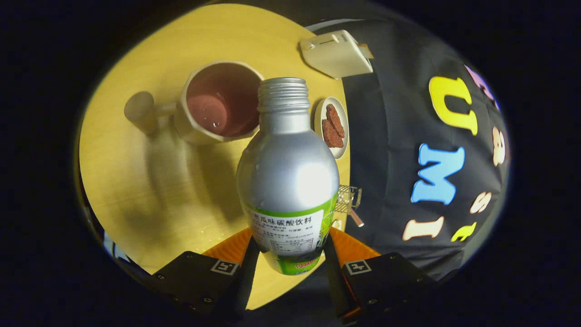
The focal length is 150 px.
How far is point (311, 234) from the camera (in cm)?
8.7
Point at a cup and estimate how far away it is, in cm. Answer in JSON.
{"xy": [218, 103], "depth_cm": 19.1}
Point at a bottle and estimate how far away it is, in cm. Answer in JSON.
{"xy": [288, 181], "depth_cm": 6.9}
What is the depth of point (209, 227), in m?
0.205
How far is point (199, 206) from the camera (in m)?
0.193
